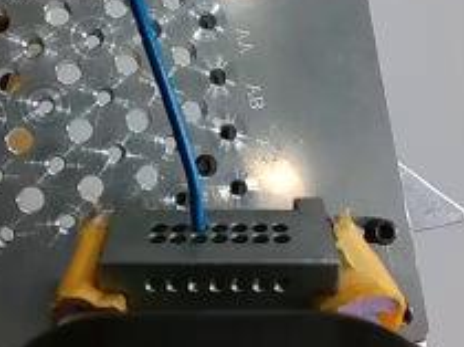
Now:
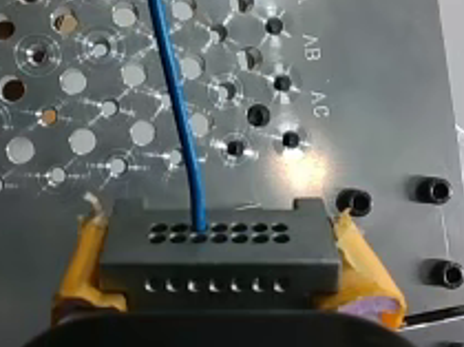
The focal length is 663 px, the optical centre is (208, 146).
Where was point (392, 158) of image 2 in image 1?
[338, 200]
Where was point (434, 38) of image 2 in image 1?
[374, 82]
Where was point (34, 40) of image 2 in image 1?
out of view
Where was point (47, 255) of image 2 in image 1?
out of view
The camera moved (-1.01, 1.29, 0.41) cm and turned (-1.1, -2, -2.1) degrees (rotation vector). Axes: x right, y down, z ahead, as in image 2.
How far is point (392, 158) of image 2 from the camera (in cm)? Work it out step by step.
Match in image 1: (338, 200)
Lens distortion: small
Corrected for the turn = (338, 200) rotated by (1.1, 2, 2.1) degrees = (360, 193)
Parallax in y = 193 - 158 = 35 px
Pixels from centre = 193 - 146 = 47 px
Depth = (focal length * move down - pixels from centre * move ahead) / parallax = (663 * 1.29 - 47 * 0.41) / 35 = (855.27 - 19.27) / 35 = 836 / 35 = 23.9 cm
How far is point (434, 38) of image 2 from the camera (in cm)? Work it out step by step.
Match in image 1: (374, 82)
Lens distortion: small
Corrected for the turn = (374, 82) rotated by (1.1, 2, 2.1) degrees = (402, 75)
Parallax in y = 75 - 38 = 37 px
Pixels from centre = 75 - 146 = -71 px
Depth = (focal length * move down - pixels from centre * move ahead) / parallax = (663 * 1.29 - (-71) * 0.41) / 37 = (855.27 - (-29.11)) / 37 = 884.38 / 37 = 23.9 cm
